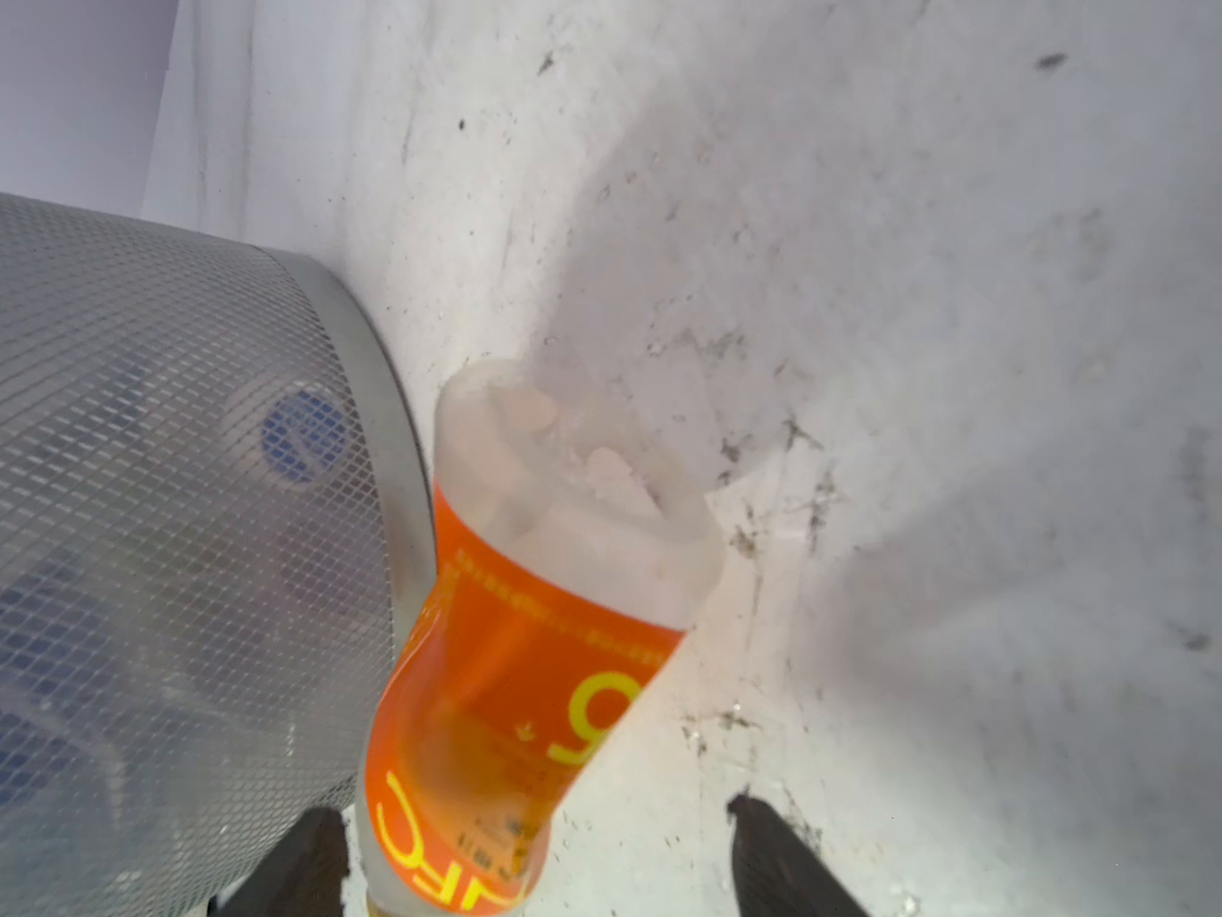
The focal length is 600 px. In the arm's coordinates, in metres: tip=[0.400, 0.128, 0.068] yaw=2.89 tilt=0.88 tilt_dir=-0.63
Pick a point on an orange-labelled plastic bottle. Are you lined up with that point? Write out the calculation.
Orange-labelled plastic bottle: at (518, 656)
Spot straight below the gripper: (523, 832)
Offset right in the image ≈ 0.002 m
Offset up in the image ≈ 0.029 m
Image right, in the arm's axes = (cos(yaw), sin(yaw)) = (cos(2.89), sin(2.89)) = (-0.969, 0.249)
Image up, in the arm's axes = (-sin(yaw), cos(yaw)) = (-0.249, -0.969)
Move = offset right × image right + offset up × image up = 0.002 × (-0.969, 0.249) + 0.029 × (-0.249, -0.969) = (-0.009, -0.028) m
Target = tip + move = (0.400, 0.128) + (-0.009, -0.028) = (0.391, 0.100) m
Distance to move = √((-0.009)² + (-0.028)²) = 0.029 m
Lined up (within 0.02 m)? 0.029 ≥ 0.02, so no
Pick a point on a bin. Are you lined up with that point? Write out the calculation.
Bin: at (6, 526)
Spot straight below the gripper: (523, 832)
Offset right in the image ≈ -0.092 m
Offset up in the image ≈ 0.039 m
Image right, in the arm's axes = (cos(yaw), sin(yaw)) = (cos(2.89), sin(2.89)) = (-0.969, 0.249)
Image up, in the arm's axes = (-sin(yaw), cos(yaw)) = (-0.249, -0.969)
Move = offset right × image right + offset up × image up = -0.092 × (-0.969, 0.249) + 0.039 × (-0.249, -0.969) = (0.079, -0.061) m
Target = tip + move = (0.400, 0.128) + (0.079, -0.061) = (0.479, 0.067) m
Distance to move = √(0.079² + (-0.061)²) = 0.100 m
Lined up (within 0.02 m)? 0.100 ≥ 0.02, so no
